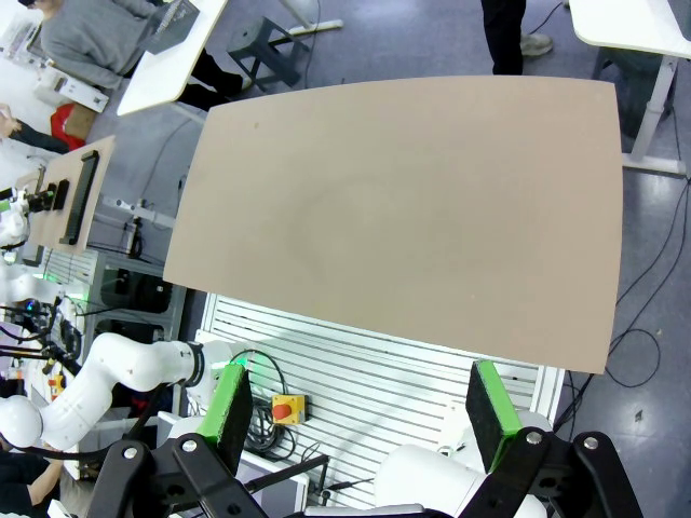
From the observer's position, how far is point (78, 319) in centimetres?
169.2

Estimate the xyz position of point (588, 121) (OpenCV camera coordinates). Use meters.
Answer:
(0.492, -0.296, 0.653)

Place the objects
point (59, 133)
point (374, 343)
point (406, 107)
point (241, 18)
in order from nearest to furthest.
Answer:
point (406, 107), point (374, 343), point (241, 18), point (59, 133)

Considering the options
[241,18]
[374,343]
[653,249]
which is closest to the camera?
[374,343]

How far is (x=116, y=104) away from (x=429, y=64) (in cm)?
384.9

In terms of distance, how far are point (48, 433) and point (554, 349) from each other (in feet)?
3.68

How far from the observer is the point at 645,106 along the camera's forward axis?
113.7 centimetres

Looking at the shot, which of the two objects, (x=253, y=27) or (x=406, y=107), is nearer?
(x=406, y=107)

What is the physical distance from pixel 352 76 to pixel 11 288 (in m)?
2.14

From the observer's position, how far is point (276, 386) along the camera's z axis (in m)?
1.04

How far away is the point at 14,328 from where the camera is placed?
205.5cm

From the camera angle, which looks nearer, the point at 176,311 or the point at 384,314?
the point at 384,314

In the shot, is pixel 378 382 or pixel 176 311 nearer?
pixel 378 382

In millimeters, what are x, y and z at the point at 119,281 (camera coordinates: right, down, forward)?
(-1660, 110, 2499)

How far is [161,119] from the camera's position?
10.343 ft

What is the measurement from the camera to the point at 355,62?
2.11m

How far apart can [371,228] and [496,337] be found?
0.35 metres

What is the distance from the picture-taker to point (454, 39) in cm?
183.3

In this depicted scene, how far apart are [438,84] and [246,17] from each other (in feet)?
8.78

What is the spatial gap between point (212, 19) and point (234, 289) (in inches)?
48.44

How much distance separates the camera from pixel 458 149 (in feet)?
2.55

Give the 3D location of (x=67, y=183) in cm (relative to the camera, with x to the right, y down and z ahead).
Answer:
(-159.4, -46.6, 178.0)

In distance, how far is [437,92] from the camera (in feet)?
2.71
